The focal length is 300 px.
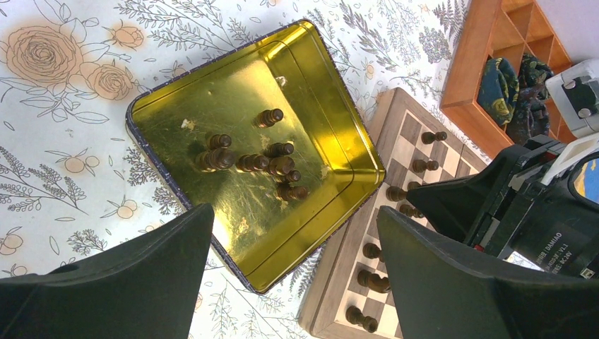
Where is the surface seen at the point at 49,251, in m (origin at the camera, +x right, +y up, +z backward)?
(-0.174, -0.054, -0.207)

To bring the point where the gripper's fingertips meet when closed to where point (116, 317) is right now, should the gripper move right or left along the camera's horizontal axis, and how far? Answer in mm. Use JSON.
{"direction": "left", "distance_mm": 41}

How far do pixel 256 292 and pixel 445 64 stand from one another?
16.19 inches

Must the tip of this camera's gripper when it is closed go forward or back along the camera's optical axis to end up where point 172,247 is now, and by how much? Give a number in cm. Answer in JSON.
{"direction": "back", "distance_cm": 4.8}

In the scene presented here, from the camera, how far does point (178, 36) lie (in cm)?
25.3

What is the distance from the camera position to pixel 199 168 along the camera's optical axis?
0.837 feet

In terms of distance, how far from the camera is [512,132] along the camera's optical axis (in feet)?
1.44

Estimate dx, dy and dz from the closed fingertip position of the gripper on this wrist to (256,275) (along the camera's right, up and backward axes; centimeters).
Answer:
(-3.6, -6.9, -11.1)

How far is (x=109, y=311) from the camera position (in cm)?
6.8

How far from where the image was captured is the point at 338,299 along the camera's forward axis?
30.4cm

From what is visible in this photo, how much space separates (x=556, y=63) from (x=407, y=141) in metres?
0.45

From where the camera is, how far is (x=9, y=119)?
0.648 feet

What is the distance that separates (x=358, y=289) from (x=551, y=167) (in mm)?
204

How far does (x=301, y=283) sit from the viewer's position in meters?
0.31

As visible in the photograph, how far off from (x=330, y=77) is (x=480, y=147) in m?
0.34

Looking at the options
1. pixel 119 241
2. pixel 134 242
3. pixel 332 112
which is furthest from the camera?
pixel 332 112

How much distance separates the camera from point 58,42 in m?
0.21

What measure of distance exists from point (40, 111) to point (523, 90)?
571mm

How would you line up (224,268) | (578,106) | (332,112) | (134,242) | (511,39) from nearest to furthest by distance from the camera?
(134,242) → (578,106) → (224,268) → (332,112) → (511,39)

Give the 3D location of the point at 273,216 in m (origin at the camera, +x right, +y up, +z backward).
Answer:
(-0.027, -0.042, -0.290)

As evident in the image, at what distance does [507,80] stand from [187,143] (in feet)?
1.42

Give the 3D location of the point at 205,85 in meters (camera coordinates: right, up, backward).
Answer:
(-0.082, 0.074, -0.258)

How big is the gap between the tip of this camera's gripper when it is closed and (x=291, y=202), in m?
0.15

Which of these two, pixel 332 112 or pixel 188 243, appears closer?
pixel 188 243

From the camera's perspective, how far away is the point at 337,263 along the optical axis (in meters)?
0.30

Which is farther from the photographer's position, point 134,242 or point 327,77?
point 327,77

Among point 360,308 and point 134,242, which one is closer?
point 134,242
